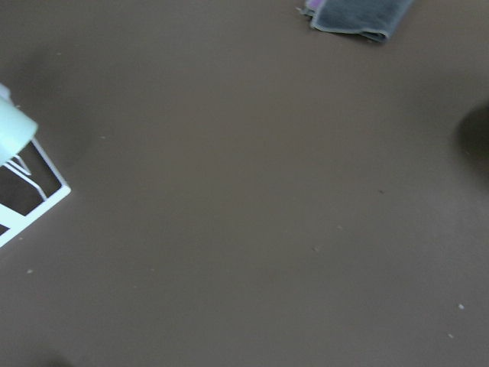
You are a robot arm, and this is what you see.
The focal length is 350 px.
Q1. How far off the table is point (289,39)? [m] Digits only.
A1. 0.000

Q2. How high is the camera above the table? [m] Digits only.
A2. 0.357

